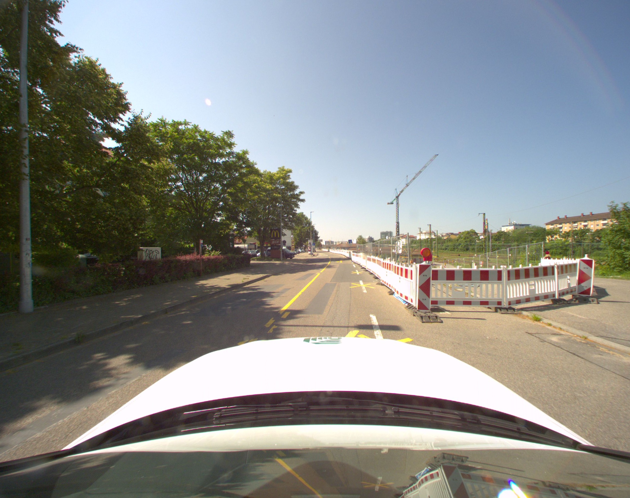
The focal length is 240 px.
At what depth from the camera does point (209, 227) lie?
19254mm

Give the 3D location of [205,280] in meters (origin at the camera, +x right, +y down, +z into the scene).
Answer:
(-5.62, 1.63, 11.67)

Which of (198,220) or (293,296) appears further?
(198,220)

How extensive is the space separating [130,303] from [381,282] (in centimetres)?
864

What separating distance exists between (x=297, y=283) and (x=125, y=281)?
6.47 m

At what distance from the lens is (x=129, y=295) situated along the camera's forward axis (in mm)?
7801

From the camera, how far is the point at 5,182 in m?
5.54

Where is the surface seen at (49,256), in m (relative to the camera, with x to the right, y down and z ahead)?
(-12.98, 0.43, 11.36)

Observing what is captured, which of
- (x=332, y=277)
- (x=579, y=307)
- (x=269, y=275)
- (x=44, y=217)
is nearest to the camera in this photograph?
(x=579, y=307)

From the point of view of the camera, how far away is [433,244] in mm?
42512

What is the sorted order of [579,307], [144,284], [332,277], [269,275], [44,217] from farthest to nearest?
1. [269,275]
2. [332,277]
3. [144,284]
4. [44,217]
5. [579,307]

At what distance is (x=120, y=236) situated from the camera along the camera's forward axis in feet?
27.7

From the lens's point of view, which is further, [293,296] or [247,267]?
[247,267]

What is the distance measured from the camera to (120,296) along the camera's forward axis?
7630mm

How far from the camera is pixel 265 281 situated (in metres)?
12.2

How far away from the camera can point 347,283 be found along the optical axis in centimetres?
1033

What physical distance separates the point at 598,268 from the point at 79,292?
99.0ft

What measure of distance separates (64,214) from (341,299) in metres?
9.79

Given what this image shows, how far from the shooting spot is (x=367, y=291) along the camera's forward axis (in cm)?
827

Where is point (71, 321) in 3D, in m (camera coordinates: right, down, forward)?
(-5.22, 1.54, 4.96)

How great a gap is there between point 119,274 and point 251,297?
4791mm

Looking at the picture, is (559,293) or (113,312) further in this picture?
(559,293)

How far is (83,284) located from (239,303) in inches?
188
